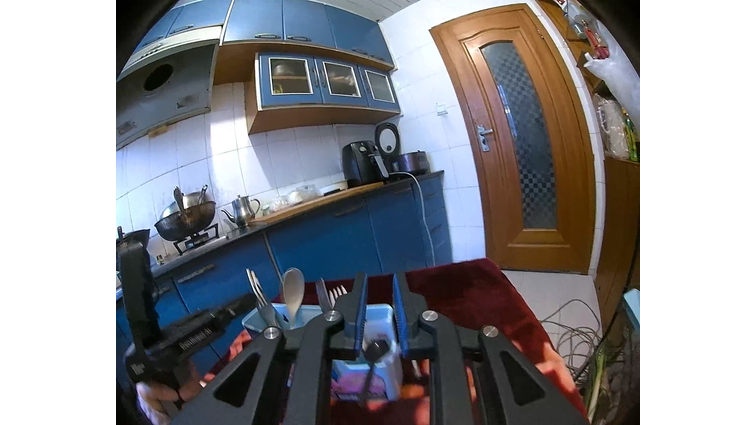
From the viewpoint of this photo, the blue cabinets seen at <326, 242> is 76.7 cm away.
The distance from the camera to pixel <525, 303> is 25.0 cm.
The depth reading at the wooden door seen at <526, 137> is 89.5 cm.
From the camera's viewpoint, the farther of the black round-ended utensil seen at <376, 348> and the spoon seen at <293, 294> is the spoon.
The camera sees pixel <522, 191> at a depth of 103.3 cm.
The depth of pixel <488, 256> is 132.4 cm.
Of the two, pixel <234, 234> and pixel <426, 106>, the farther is pixel <426, 106>.
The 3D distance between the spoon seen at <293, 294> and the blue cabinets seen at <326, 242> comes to 54.1 cm.
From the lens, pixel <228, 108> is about 79.4 cm away.
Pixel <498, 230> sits 122.1 cm from the camera.
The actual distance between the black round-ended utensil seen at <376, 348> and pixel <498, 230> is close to 132.7 cm.
